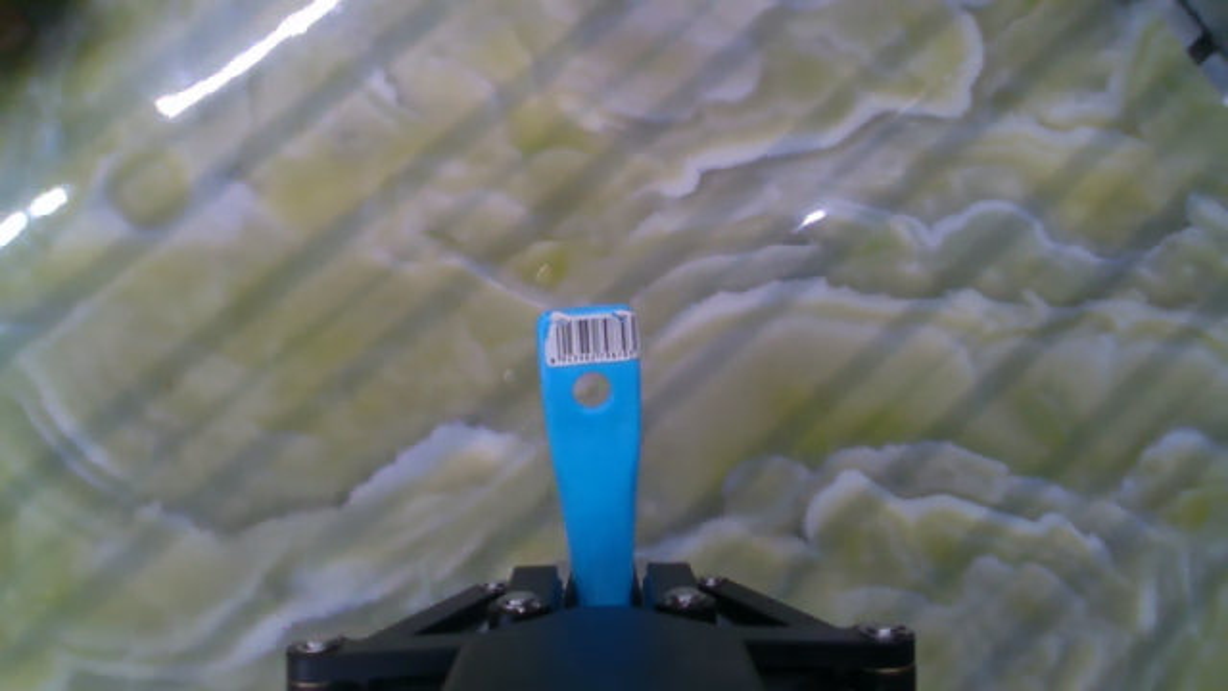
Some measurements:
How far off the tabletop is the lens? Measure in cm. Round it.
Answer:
31
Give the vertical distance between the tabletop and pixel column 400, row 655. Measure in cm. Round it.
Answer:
19
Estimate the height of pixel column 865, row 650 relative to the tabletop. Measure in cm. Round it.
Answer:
19
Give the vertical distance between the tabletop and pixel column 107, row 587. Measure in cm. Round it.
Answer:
0
